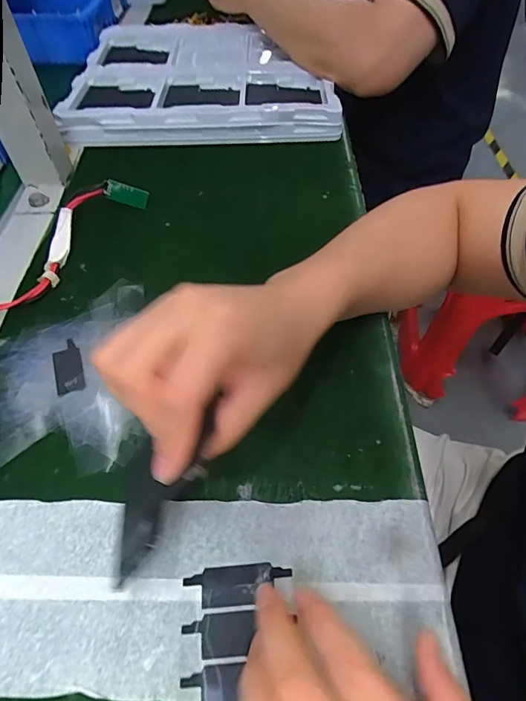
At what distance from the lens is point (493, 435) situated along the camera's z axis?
1.14 metres

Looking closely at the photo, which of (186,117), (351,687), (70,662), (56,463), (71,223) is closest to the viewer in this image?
(351,687)

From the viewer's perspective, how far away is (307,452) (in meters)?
0.27

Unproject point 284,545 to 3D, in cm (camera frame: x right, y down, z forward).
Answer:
(1.2, 10.8, 23.4)

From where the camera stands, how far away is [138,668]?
203mm

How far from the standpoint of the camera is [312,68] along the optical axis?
20.33 inches

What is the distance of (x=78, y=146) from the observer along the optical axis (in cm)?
47.2

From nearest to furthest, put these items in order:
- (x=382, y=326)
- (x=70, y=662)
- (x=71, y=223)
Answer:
1. (x=70, y=662)
2. (x=382, y=326)
3. (x=71, y=223)

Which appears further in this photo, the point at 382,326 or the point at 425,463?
the point at 425,463

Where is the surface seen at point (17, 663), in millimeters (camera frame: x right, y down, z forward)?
(-119, 152, 205)

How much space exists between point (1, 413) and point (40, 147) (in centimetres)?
25.7

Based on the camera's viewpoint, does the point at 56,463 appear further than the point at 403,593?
Yes

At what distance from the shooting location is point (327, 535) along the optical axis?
23.6 centimetres

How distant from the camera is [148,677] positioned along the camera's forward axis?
0.20m

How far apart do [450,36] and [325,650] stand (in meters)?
0.59

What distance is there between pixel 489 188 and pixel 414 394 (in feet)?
2.72

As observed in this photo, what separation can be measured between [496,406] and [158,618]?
3.657ft

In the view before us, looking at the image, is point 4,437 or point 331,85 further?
point 331,85

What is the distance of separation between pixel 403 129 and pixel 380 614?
68.4 centimetres

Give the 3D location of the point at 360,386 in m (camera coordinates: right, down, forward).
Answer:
(0.067, 0.025, 0.291)

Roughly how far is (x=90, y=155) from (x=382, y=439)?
17.09 inches

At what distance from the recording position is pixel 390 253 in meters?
0.27

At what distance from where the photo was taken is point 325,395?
0.949 feet
